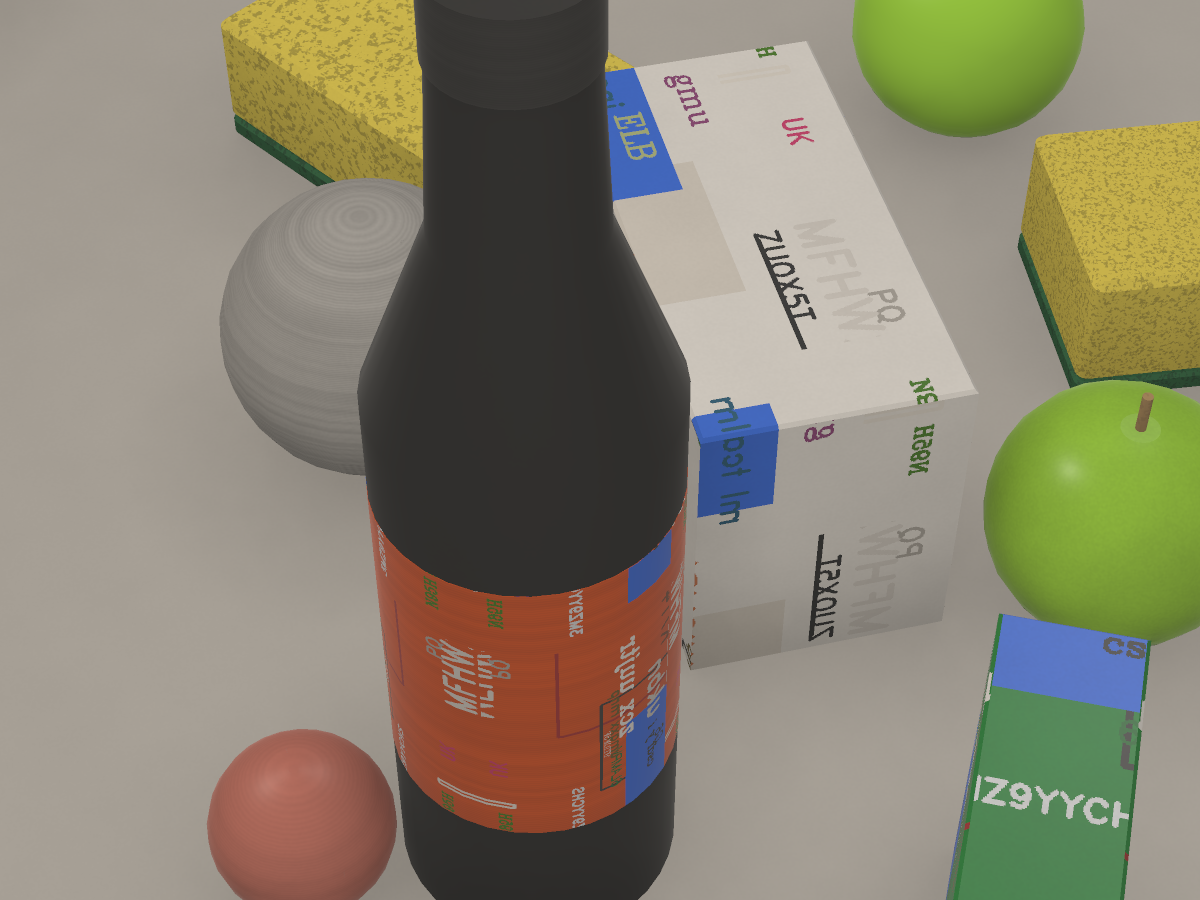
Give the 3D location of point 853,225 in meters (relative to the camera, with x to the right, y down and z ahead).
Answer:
(0.058, -0.051, 0.554)

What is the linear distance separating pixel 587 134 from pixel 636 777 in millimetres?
158

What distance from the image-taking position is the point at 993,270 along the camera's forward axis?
2.163 ft

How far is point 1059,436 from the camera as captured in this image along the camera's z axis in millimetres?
545

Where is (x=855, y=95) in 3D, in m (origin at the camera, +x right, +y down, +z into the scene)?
(0.074, -0.103, 0.710)

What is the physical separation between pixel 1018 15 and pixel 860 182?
11.8cm

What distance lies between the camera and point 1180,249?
0.606 meters

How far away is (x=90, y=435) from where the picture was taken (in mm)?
618

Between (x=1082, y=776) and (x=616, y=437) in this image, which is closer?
(x=616, y=437)

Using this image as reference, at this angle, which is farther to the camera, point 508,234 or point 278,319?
point 278,319

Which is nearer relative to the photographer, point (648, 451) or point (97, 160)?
point (648, 451)

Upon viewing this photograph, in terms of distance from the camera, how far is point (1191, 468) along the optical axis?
0.536m

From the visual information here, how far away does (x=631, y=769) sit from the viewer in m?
0.486

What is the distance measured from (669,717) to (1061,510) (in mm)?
107

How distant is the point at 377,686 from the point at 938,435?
14.3 centimetres

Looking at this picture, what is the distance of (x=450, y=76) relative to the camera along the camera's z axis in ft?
1.216

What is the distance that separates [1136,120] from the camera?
2.303 ft
